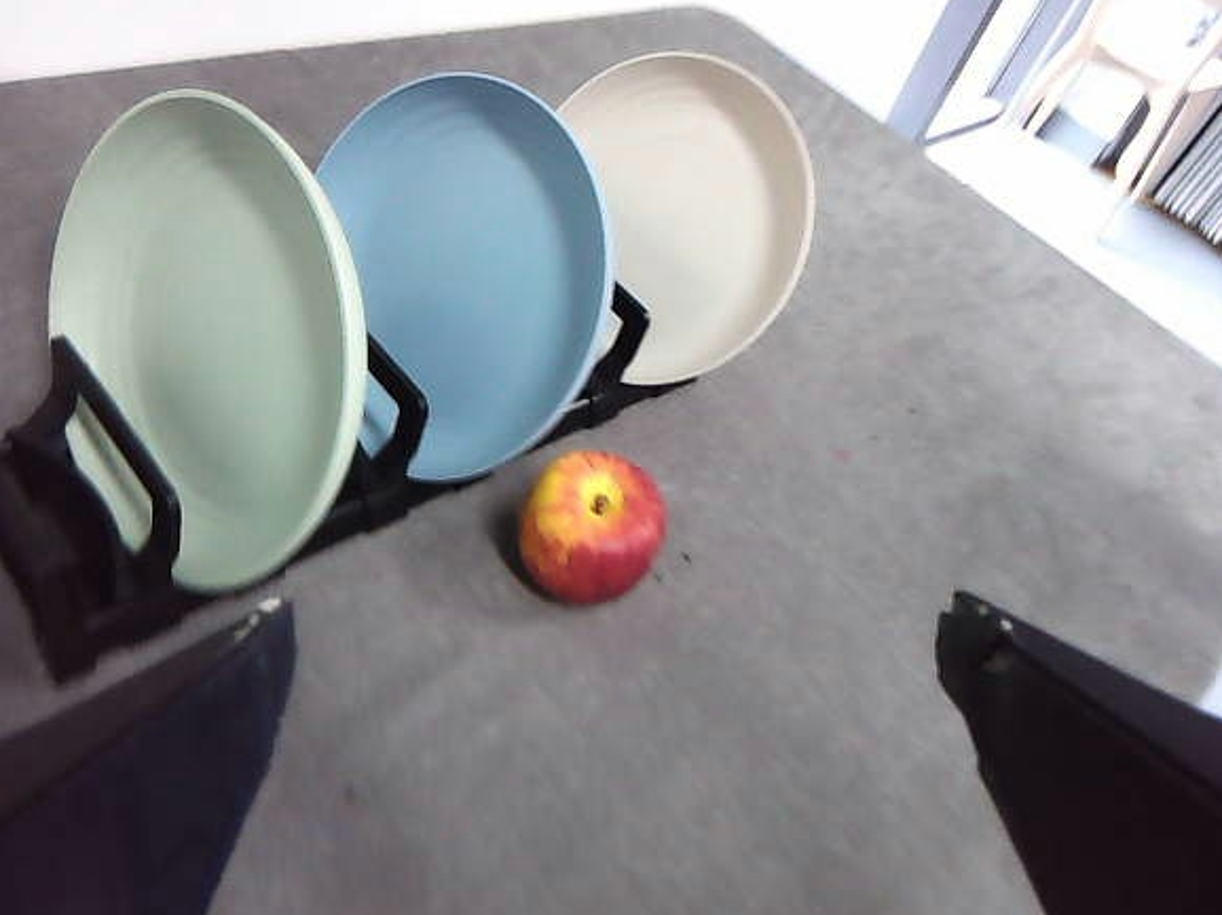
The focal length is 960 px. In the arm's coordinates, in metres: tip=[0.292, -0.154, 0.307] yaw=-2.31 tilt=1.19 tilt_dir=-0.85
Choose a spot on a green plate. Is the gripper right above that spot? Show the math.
Green plate: at (201, 328)
Where the gripper would land: below the picture
Error right in the picture ~ -0.146 m
Error up in the picture ~ 0.279 m
Picture right, in the arm's axes = (cos(yaw), sin(yaw)) = (cos(-2.31), sin(-2.31)) = (-0.674, -0.739)
Picture up, in the arm's axes = (-sin(yaw), cos(yaw)) = (0.739, -0.674)
Move = error right * picture right + error up * picture up = -0.146 * (-0.674, -0.739) + 0.279 * (0.739, -0.674) = (0.305, -0.080) m
Goal = tip + move = (0.292, -0.154) + (0.305, -0.080) = (0.597, -0.234) m
Distance to move = sqrt(0.305**2 + (-0.080)**2) = 0.315 m
Lined up (within 0.02 m)? 0.315 >= 0.02, so no
